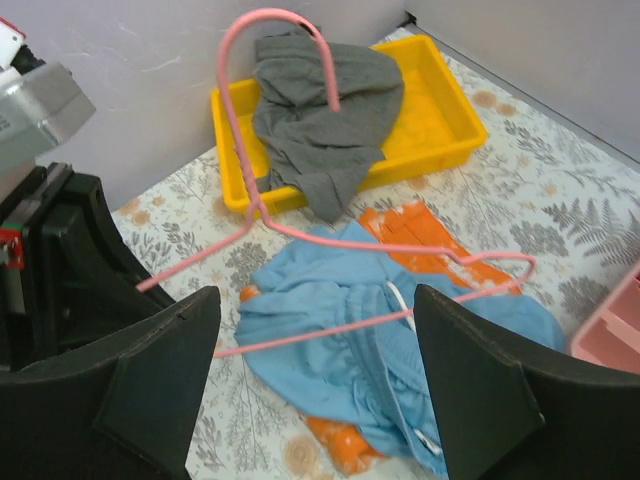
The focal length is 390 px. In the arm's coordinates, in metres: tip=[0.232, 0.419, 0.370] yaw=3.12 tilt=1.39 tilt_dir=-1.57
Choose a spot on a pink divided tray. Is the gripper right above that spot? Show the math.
Pink divided tray: pixel (607, 340)
Spot straight below the gripper: (358, 403)
Error right in the image ≈ 0.259 m
Error up in the image ≈ 0.057 m
Image right, in the arm's axes = (cos(yaw), sin(yaw)) = (cos(3.12), sin(3.12)) = (-1.000, 0.022)
Image up, in the arm's axes = (-sin(yaw), cos(yaw)) = (-0.022, -1.000)
Move = error right · image right + error up · image up = 0.259 · (-1.000, 0.022) + 0.057 · (-0.022, -1.000) = (-0.260, -0.051) m
New position = tip + move = (0.232, 0.419) + (-0.260, -0.051) = (-0.028, 0.368) m
Length of the move = √((-0.260)² + (-0.051)²) = 0.265 m
Lined up (within 0.02 m)? 0.265 ≥ 0.02, so no
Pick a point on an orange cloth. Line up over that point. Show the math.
Orange cloth: pixel (412, 224)
Spot straight below the gripper: (358, 403)
Error right in the image ≈ 0.078 m
Error up in the image ≈ 0.219 m
Image right, in the arm's axes = (cos(yaw), sin(yaw)) = (cos(3.12), sin(3.12)) = (-1.000, 0.022)
Image up, in the arm's axes = (-sin(yaw), cos(yaw)) = (-0.022, -1.000)
Move = error right · image right + error up · image up = 0.078 · (-1.000, 0.022) + 0.219 · (-0.022, -1.000) = (-0.083, -0.217) m
New position = tip + move = (0.232, 0.419) + (-0.083, -0.217) = (0.149, 0.202) m
Length of the move = √((-0.083)² + (-0.217)²) = 0.232 m
Already lined up (within 0.02 m)? 0.232 ≥ 0.02, so no
